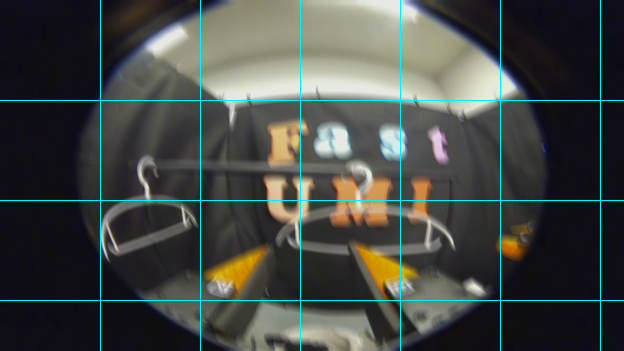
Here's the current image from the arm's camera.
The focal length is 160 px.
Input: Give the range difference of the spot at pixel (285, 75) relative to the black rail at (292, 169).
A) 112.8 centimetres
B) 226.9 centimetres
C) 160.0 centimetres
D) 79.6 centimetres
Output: D)
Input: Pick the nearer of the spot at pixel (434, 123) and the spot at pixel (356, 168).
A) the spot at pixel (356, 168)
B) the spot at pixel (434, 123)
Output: A)
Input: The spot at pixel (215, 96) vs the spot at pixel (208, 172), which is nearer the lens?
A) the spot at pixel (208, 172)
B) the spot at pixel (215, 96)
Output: A)
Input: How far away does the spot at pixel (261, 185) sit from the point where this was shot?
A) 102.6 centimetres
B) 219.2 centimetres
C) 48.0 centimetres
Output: A)
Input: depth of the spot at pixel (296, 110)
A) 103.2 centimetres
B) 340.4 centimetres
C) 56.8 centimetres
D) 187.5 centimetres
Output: A)
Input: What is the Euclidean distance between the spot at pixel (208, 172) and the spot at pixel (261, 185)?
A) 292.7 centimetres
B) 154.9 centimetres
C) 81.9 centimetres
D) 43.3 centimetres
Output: C)
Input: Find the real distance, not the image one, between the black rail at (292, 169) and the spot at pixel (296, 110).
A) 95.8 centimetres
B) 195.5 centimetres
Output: A)
